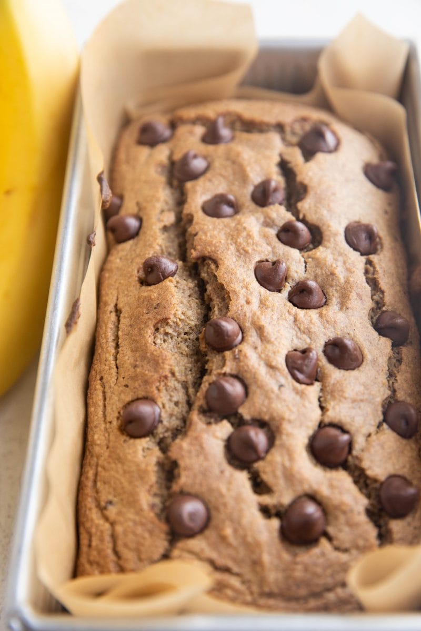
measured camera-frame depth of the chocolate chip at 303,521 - 232 mm.
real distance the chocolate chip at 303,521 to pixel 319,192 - 99 mm.
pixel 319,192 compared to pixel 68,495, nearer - Pixel 68,495.
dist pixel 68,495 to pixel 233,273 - 72 mm.
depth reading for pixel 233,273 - 267 mm.
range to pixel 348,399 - 250 mm.
